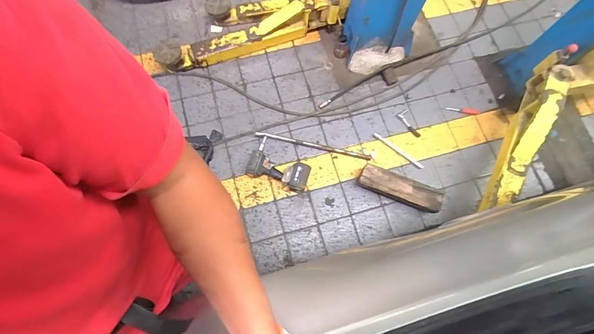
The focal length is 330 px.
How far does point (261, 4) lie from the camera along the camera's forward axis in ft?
5.90

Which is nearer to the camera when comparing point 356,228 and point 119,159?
point 119,159

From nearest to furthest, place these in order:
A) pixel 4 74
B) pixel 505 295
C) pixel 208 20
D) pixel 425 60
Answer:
1. pixel 4 74
2. pixel 505 295
3. pixel 425 60
4. pixel 208 20

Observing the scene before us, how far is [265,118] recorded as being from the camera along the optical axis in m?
1.62

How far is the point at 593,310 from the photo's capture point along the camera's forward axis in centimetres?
46.6

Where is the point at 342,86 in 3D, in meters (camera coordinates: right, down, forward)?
(0.233, -0.417, 1.690)

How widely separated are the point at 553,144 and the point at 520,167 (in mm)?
420

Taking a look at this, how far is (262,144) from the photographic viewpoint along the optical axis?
5.115 feet

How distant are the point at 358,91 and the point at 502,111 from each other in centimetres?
69.2

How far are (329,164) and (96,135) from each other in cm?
132.8

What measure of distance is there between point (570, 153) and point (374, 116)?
93.4cm

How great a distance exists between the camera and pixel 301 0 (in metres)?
1.65

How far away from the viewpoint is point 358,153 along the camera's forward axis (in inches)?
61.25

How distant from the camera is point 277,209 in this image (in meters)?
1.47

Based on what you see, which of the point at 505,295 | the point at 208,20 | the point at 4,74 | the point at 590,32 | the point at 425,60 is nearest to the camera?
the point at 4,74

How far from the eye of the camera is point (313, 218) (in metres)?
1.46

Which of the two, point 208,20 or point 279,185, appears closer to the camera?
point 279,185

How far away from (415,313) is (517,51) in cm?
160.2

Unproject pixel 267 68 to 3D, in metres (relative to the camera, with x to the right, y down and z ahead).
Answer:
(-0.155, -0.518, 1.718)

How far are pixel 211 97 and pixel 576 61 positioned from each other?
1.58 meters

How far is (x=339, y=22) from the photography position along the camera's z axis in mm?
1715

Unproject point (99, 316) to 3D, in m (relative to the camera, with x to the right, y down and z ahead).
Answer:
(-0.220, 0.167, 0.365)

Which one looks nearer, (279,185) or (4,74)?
(4,74)
